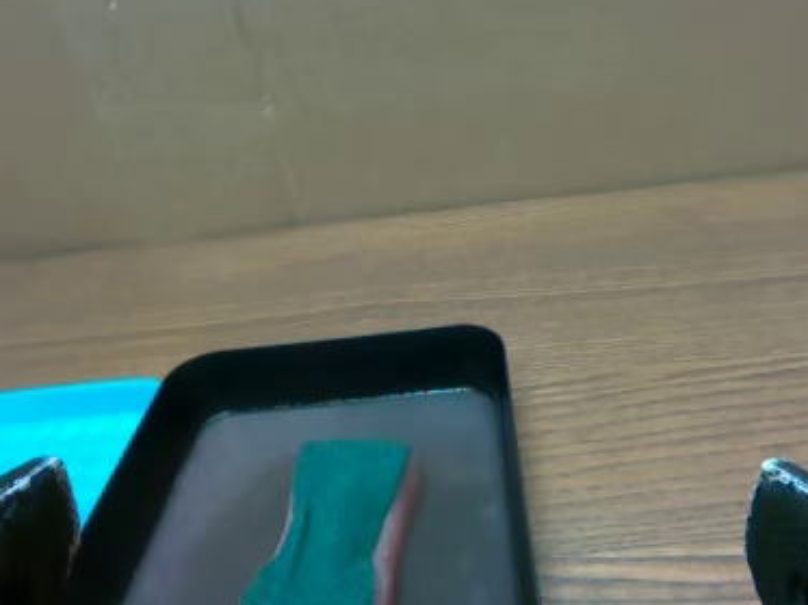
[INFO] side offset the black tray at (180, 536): left: 109 millimetres
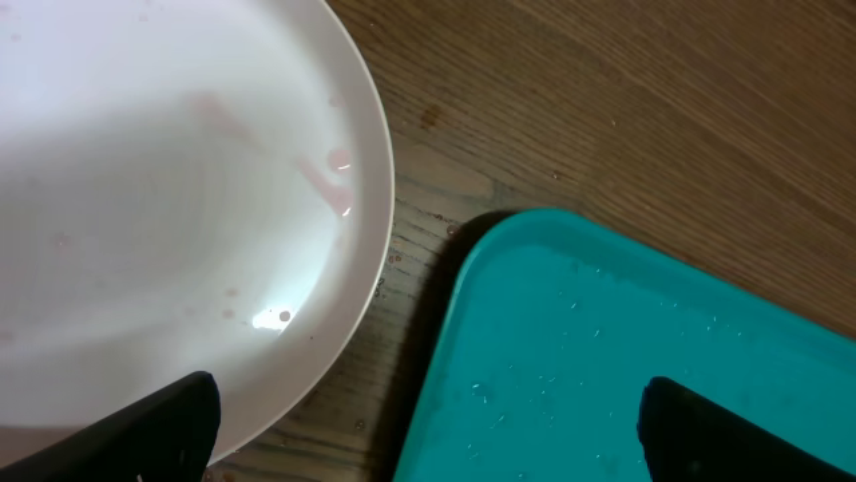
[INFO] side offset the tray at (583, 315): right: 78 millimetres
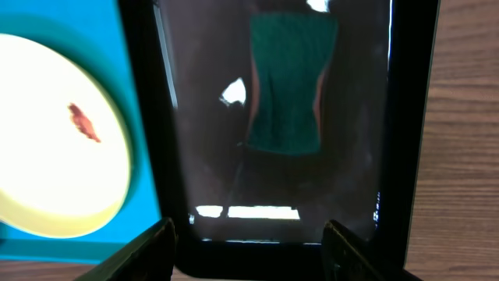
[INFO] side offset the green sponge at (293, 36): right: 29 millimetres
